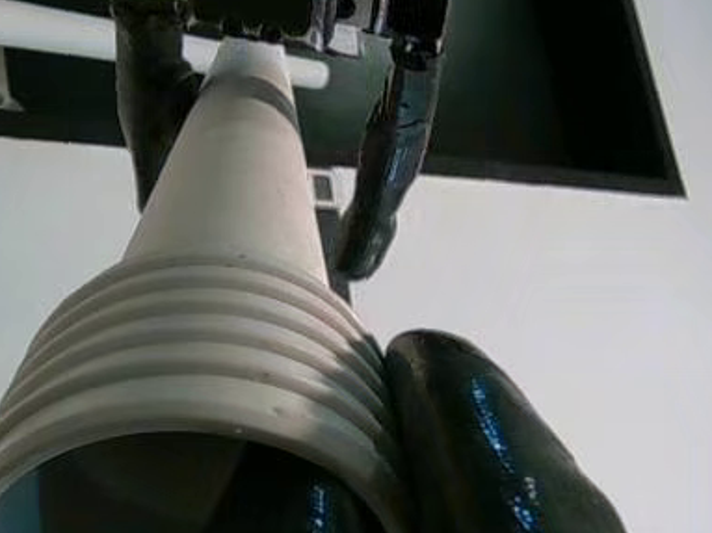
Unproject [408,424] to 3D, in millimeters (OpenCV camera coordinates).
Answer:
(5, 16, 75)

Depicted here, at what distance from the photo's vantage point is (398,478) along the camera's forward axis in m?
0.071

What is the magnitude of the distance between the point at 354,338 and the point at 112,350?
0.027 metres

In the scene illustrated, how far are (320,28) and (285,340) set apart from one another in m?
0.126

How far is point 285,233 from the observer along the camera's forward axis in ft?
0.357

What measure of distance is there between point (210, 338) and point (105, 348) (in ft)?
0.034

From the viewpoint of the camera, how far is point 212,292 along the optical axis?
0.253 feet

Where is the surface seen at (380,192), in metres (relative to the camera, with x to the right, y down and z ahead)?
(0.006, -0.021, 0.216)

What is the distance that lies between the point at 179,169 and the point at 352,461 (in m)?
0.080

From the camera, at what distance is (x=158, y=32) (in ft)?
0.652

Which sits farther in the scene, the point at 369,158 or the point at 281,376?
the point at 369,158

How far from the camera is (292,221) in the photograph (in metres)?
0.114

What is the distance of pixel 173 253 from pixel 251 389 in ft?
0.068

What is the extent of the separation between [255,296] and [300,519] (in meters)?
0.026

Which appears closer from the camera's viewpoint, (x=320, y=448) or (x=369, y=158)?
(x=320, y=448)

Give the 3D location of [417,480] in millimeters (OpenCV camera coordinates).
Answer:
(6, 20, 70)

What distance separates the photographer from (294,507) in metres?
0.063

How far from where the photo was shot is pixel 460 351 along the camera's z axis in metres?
0.082

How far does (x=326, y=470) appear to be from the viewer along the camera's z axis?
67 mm

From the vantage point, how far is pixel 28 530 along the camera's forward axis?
82 mm
